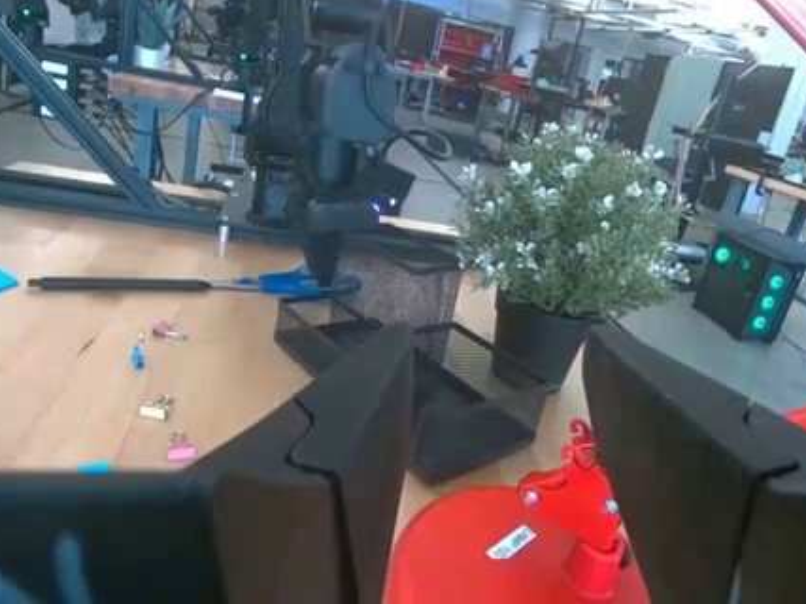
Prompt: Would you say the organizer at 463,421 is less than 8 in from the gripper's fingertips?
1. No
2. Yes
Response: 1

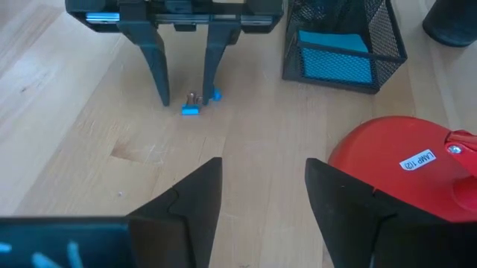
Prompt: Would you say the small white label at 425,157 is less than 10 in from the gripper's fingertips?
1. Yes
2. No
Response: 1

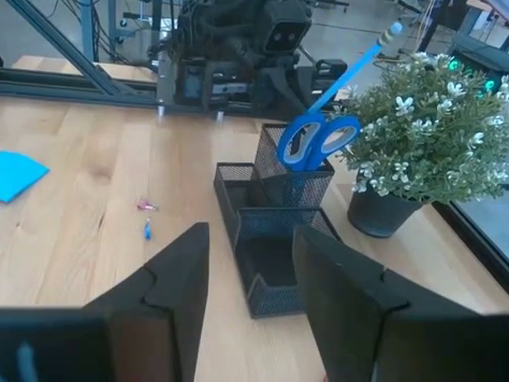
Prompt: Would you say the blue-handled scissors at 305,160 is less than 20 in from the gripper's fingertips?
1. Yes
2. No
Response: 1

